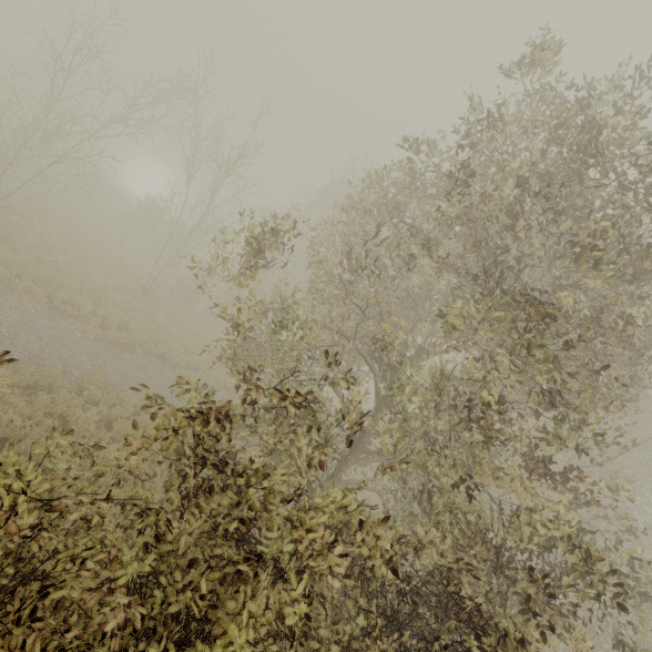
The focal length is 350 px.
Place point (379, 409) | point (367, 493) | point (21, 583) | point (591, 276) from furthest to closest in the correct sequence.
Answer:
point (367, 493), point (379, 409), point (591, 276), point (21, 583)

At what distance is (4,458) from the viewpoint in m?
3.08

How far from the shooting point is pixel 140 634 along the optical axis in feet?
10.4

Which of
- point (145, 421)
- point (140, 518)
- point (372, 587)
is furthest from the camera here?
point (145, 421)

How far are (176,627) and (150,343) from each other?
13.8 meters

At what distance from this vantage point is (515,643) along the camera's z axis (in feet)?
12.0

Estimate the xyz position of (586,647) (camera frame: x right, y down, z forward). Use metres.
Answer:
(3.53, 4.36, 4.88)

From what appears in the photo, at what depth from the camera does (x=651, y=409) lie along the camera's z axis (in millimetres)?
13890

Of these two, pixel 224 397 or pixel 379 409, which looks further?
pixel 224 397

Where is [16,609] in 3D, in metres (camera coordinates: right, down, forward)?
(-2.24, 2.05, 2.62)

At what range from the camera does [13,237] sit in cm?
1347

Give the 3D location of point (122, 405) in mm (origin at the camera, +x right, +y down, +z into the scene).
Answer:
(-5996, 2327, 10548)

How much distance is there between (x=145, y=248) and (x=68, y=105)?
31964 mm

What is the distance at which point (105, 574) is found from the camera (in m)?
3.03

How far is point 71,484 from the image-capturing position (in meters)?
3.17

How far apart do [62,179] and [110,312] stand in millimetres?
16399

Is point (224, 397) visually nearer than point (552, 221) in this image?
No

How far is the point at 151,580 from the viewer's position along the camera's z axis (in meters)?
3.48

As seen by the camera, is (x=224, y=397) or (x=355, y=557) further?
(x=224, y=397)

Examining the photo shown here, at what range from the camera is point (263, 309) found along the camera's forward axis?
7488 mm

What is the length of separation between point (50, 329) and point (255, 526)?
37.8ft

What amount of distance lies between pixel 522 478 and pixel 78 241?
20.8 metres

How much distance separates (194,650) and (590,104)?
7835 mm
